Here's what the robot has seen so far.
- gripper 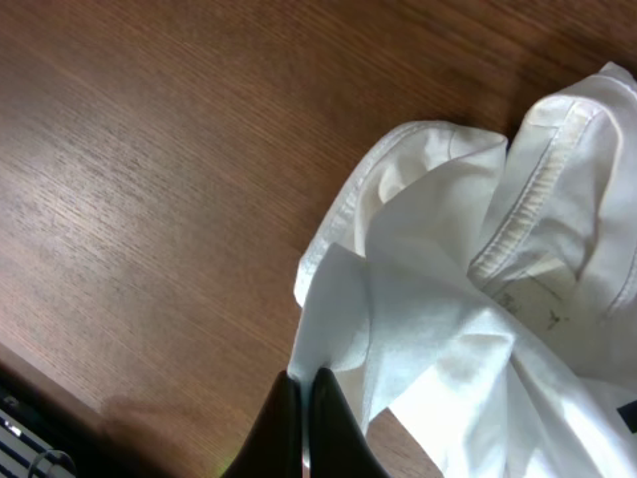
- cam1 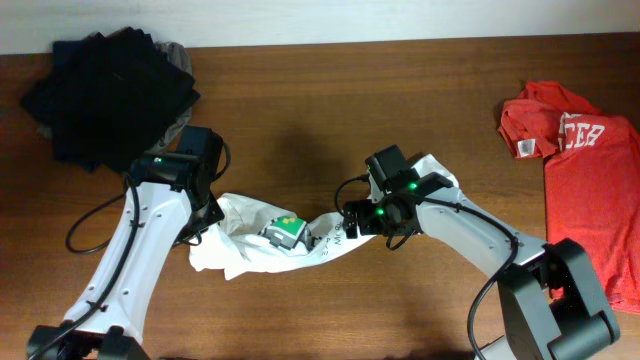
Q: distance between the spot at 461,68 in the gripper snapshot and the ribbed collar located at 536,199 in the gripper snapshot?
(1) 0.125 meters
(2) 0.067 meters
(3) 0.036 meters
2

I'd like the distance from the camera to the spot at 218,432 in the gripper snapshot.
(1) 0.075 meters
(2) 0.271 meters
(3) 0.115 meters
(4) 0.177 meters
2

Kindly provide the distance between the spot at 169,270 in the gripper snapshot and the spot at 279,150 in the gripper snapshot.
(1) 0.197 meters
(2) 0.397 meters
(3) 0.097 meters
3

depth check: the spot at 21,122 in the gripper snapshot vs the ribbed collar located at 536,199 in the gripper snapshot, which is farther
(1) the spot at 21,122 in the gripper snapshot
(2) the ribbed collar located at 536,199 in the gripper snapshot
1

